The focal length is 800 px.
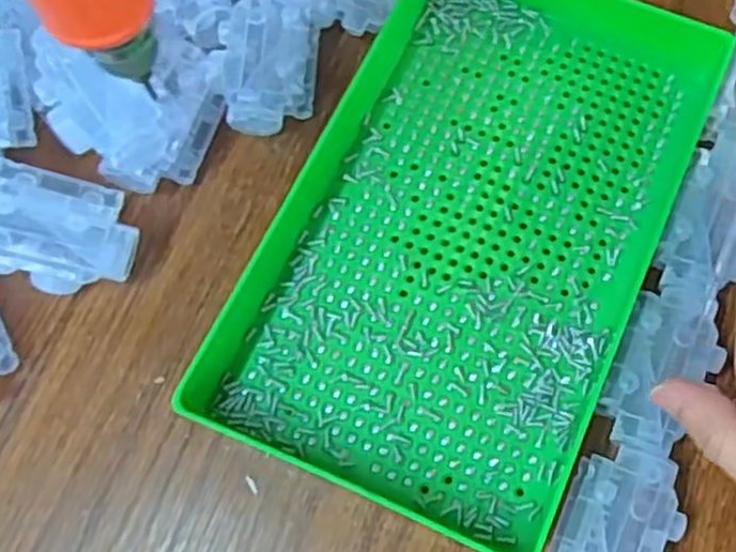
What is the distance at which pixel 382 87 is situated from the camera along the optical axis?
376 millimetres

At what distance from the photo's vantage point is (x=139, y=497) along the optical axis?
341 mm

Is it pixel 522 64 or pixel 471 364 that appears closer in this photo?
pixel 471 364

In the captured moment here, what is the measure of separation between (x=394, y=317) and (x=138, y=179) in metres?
0.127

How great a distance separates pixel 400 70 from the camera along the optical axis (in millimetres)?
377

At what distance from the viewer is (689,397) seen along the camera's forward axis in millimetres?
274

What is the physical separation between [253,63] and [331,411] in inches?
6.33

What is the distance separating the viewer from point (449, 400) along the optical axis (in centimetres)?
32.8

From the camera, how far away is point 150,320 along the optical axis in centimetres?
36.6

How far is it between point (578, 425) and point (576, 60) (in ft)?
0.570

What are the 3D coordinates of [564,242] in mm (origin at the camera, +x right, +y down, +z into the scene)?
(86, -15, 342)

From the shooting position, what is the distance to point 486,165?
35.8cm

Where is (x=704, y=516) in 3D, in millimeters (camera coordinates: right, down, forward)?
(137, 99, 311)

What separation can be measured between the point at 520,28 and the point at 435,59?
44 millimetres

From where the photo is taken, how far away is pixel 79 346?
1.197 feet

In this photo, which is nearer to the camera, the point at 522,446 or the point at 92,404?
the point at 522,446

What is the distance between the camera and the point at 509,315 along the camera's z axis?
33.4 centimetres

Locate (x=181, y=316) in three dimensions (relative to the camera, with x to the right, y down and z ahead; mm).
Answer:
(-79, 17, 364)

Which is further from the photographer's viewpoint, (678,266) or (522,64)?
(522,64)

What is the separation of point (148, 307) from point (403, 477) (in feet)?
0.449

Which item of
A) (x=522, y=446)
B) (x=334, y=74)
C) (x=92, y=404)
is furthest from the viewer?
(x=334, y=74)

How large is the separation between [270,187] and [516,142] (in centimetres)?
11.6

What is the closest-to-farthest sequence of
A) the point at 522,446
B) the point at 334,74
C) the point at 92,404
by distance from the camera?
1. the point at 522,446
2. the point at 92,404
3. the point at 334,74
